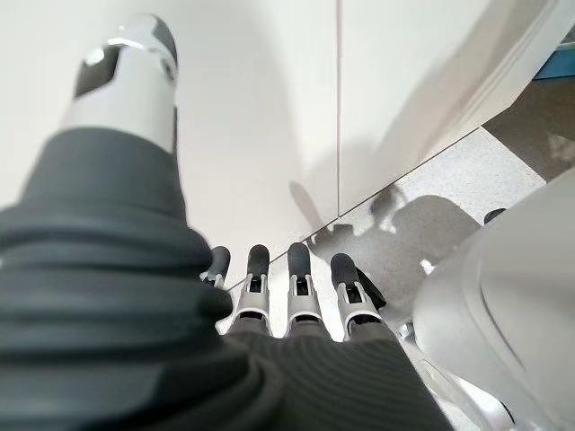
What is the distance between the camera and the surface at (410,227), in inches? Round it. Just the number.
21
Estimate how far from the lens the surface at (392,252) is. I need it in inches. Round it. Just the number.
20
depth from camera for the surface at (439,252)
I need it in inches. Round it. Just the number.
20
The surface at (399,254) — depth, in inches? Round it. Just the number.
20
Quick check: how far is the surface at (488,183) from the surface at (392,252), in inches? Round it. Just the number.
9
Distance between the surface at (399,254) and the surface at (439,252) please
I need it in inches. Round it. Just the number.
3
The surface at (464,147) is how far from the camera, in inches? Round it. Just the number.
22
